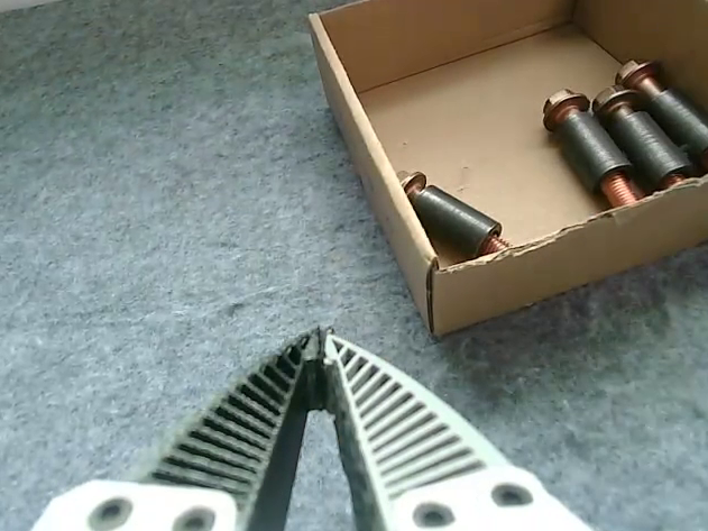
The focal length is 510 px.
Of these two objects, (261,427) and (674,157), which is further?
(674,157)

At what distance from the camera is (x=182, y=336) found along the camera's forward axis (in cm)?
21.4

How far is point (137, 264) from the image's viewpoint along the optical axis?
9.42 inches

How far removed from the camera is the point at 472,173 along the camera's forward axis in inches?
9.20

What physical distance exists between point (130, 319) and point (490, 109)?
0.198 m

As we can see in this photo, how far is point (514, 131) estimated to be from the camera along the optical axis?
244 millimetres

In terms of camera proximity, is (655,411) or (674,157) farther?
(674,157)

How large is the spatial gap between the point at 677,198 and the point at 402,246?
88 millimetres

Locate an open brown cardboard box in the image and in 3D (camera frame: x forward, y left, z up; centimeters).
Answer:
(554, 272), at (17.5, -6.9, -0.2)

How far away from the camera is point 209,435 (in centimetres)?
9.0

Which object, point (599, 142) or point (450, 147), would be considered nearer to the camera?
point (599, 142)

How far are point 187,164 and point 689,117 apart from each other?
236mm

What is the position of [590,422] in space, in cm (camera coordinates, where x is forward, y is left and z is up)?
(16.9, -7.9, -5.2)

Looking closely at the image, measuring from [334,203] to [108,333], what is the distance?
0.380 ft

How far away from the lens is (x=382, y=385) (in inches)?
4.18

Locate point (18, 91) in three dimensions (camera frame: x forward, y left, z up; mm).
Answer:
(340, 226, 117)

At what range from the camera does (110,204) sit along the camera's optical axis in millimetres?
265

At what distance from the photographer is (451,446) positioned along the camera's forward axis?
0.089 meters
